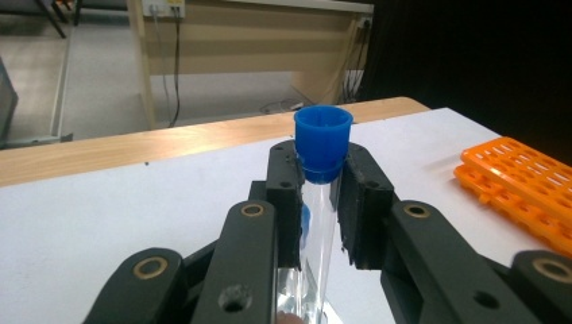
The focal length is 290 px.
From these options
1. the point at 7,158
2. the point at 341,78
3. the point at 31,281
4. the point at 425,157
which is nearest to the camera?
the point at 31,281

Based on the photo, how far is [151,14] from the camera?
4.141ft

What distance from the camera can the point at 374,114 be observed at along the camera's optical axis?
0.587 m

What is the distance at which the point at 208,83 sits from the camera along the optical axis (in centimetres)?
211.0

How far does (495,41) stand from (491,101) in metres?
0.212

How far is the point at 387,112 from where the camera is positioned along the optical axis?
604 mm

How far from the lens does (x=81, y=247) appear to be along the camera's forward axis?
0.789 ft

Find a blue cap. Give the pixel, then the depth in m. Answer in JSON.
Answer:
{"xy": [323, 145], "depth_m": 0.092}

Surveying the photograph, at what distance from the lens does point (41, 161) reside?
13.59 inches

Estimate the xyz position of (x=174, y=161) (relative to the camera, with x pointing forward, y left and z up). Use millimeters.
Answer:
(351, 133, 1)

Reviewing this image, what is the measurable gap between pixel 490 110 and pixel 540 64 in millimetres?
203

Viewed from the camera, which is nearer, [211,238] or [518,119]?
[211,238]

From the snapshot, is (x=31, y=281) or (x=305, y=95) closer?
(x=31, y=281)

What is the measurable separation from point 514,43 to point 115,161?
1.227 metres

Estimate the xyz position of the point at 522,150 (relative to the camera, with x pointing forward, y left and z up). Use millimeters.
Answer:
(402, -328, 16)

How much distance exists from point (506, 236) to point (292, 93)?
6.410ft

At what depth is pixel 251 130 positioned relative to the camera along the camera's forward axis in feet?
1.551

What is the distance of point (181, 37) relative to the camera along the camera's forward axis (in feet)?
4.493
